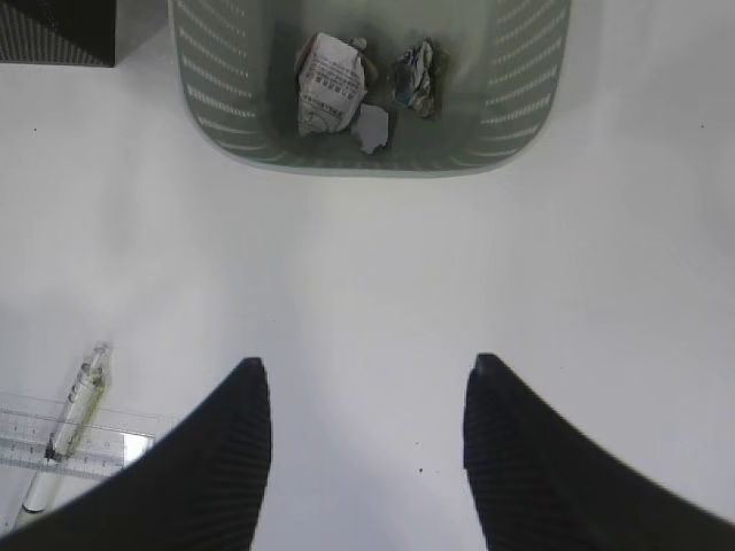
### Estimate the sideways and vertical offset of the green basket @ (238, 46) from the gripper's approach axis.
Aligning the claw with the green basket @ (238, 46) in gripper coordinates takes 2.4 in left and 2.0 in up.

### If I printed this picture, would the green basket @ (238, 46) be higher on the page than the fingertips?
Yes.

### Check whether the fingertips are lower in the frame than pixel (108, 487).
No.

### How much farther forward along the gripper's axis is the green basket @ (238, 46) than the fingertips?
In the gripper's forward direction, the gap from the tips to the green basket @ (238, 46) measures 8.2 in.

